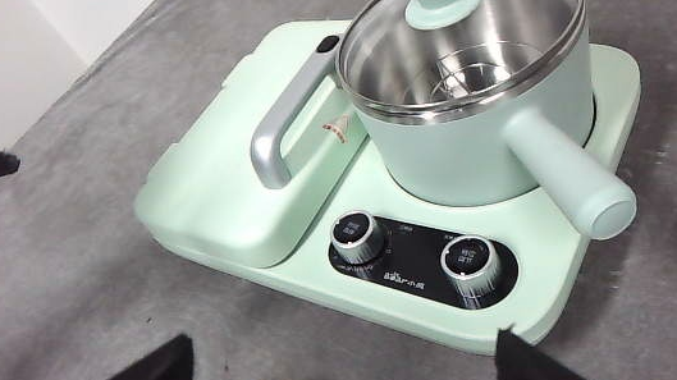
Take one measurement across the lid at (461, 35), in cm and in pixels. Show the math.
Physical size ≈ 15.4 cm
Edges: (341, 44), (583, 26)
Size in pixels = √((583 − 341)² + (44 − 26)²) = 243 px
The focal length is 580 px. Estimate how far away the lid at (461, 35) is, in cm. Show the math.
Depth = focal length × physical size ÷ size in pixels = 580 × 15.4 ÷ 243 = 36.8 cm
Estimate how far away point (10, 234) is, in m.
0.702
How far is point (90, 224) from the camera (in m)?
0.649
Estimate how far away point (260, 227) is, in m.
0.410
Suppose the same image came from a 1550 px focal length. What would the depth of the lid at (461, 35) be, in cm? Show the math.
Depth = focal length × physical size ÷ size in pixels = 1550 × 15.4 ÷ 243 = 98.2 cm
